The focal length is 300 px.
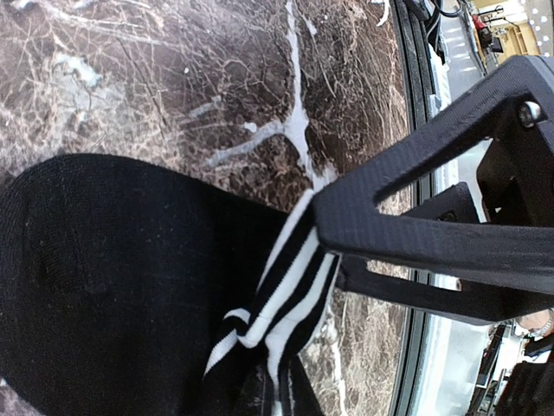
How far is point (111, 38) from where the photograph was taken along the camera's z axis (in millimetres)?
70

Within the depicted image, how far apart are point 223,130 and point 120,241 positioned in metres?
0.049

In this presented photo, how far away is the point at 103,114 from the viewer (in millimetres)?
71

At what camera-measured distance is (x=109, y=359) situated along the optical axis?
6.6cm

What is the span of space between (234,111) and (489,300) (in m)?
0.121

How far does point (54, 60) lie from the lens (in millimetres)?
60

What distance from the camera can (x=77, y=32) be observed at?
0.207 ft

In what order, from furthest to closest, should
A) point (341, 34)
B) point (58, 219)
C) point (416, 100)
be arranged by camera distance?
point (416, 100), point (341, 34), point (58, 219)

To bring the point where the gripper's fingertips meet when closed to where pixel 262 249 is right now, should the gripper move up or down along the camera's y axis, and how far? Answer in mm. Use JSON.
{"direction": "up", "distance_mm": 40}

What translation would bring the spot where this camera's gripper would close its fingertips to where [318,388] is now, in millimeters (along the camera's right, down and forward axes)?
(22, 34, 34)

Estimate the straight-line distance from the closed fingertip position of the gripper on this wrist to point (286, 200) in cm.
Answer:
6.1

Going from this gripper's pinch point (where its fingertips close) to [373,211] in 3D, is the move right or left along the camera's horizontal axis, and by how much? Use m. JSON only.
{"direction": "right", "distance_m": 0.023}

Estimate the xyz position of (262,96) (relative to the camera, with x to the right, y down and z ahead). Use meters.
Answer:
(-0.003, -0.043, 0.107)

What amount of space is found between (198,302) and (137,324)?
2.1 centimetres

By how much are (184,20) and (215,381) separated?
0.401ft

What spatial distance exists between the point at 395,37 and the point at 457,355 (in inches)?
15.24

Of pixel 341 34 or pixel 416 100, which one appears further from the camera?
pixel 416 100

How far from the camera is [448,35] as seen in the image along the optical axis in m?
0.351

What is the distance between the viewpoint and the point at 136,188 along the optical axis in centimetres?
7.6

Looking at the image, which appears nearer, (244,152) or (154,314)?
(154,314)

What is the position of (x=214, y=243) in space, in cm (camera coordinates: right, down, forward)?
(-1.7, 1.1, 9.2)

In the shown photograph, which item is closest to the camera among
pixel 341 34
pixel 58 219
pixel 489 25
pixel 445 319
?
pixel 58 219

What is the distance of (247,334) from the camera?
0.085 meters

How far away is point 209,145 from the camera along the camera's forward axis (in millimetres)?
93

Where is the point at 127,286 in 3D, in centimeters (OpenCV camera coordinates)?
(-3.8, 2.1, 7.2)

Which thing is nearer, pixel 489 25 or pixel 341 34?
pixel 341 34

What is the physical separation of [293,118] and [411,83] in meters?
0.151
